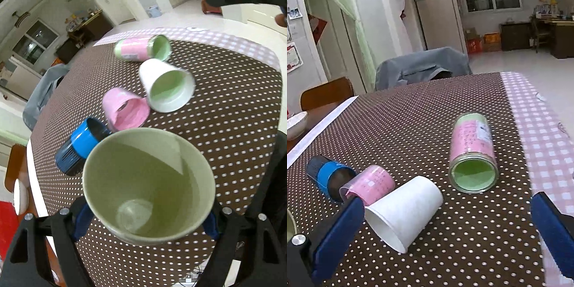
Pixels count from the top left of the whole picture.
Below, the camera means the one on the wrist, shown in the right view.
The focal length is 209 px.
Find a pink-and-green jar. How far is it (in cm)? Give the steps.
Position in the image: (473, 155)
Endpoints: (449, 157), (493, 148)
Apparent size = √((493 - 449)² + (157 - 148)²) = 45 px
Physical size ≈ 6.3 cm
Depth = focal length × physical size / apparent size = 209 × 6.3 / 45 = 29.3 cm
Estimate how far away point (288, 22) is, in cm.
103.4
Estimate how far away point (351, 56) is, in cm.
220.3
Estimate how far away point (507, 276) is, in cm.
17.9
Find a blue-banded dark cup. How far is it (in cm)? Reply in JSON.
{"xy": [328, 178], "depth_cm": 28.8}
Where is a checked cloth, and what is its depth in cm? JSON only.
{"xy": [547, 144], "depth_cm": 34.7}
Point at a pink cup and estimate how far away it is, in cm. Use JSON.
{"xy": [371, 187], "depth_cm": 27.4}
